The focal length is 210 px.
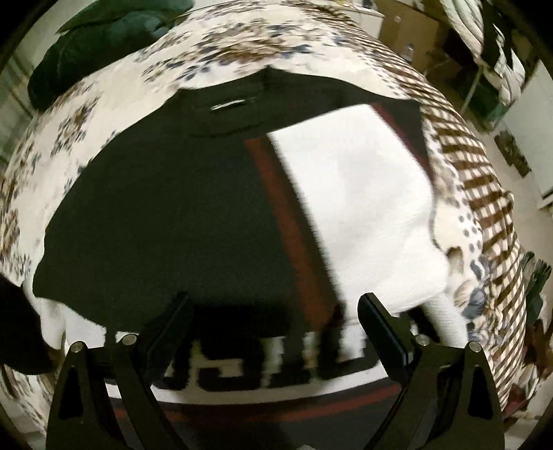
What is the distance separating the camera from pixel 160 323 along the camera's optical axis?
0.257 feet

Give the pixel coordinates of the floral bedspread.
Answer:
[221,52]

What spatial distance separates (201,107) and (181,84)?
170mm

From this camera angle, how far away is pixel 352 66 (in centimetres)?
31.2

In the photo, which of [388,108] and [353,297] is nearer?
[353,297]

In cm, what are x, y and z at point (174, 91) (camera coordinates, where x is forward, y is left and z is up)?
(33.6, 22.0, 30.2)

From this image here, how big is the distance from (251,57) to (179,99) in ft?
0.667

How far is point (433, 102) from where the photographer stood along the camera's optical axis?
0.908 feet

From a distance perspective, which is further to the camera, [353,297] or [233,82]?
[233,82]

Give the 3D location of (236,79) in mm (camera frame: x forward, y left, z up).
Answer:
(321, 81, 295)

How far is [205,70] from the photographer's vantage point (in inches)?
13.72

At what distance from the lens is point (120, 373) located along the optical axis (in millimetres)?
44

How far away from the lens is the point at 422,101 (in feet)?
0.897

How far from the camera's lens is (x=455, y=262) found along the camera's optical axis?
191 mm

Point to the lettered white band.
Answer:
(262, 360)

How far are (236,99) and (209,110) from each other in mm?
45

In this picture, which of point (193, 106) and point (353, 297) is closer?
point (353, 297)

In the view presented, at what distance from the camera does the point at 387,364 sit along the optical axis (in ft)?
0.234

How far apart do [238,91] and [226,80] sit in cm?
9.0
